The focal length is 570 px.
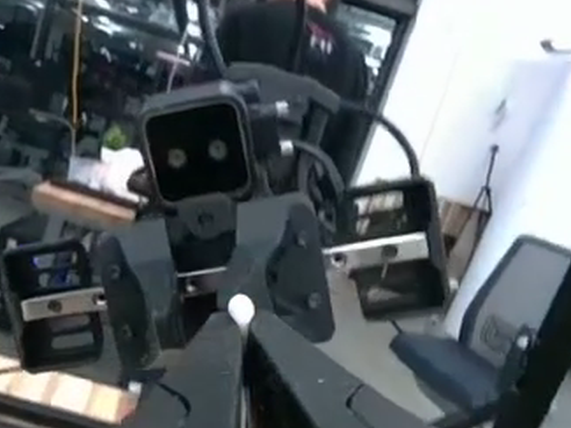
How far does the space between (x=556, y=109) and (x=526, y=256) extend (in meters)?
2.106

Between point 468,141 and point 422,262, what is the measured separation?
4.662 m

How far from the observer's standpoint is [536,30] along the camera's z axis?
452.8 centimetres

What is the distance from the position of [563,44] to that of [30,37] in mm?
4034

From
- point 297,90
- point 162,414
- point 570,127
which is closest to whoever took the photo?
point 162,414

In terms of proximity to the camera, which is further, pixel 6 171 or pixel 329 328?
pixel 6 171

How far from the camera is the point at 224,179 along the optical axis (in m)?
0.257

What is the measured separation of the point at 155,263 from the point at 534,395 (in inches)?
24.01

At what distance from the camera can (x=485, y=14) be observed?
14.931 ft

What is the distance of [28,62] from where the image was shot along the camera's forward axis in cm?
426.9

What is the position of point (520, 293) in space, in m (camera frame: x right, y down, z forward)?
(0.970, 0.341, 2.551)

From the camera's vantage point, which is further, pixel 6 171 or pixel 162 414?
pixel 6 171

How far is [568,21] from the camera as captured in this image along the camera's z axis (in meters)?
4.493

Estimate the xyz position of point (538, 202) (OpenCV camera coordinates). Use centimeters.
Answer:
(172.0, -6.9, 426.1)

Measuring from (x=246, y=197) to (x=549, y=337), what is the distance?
53.6 cm

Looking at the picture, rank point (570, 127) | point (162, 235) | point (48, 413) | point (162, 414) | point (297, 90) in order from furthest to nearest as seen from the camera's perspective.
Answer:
1. point (570, 127)
2. point (48, 413)
3. point (297, 90)
4. point (162, 235)
5. point (162, 414)

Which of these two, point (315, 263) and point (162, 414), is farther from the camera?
point (315, 263)

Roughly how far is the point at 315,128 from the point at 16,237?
2.407m

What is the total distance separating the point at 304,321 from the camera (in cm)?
22.1

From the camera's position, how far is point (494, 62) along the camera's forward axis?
15.042 feet

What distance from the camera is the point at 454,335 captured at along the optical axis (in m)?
2.755

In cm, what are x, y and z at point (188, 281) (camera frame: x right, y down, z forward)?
(-4.1, 2.8, 23.4)

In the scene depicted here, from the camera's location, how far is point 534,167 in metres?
4.320
